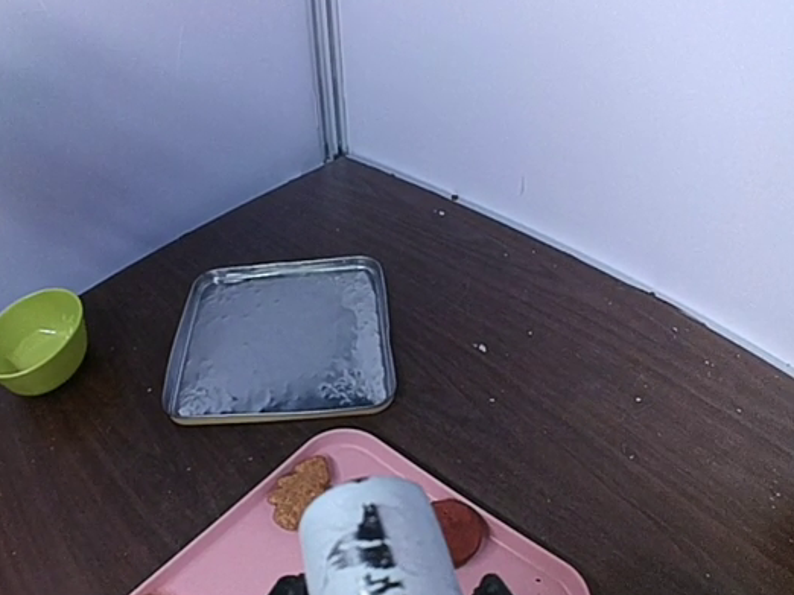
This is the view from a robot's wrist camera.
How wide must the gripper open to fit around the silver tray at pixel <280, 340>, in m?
0.190 metres
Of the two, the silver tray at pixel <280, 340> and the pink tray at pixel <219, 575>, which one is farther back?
the silver tray
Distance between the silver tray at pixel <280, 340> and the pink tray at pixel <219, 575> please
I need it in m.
0.209 metres
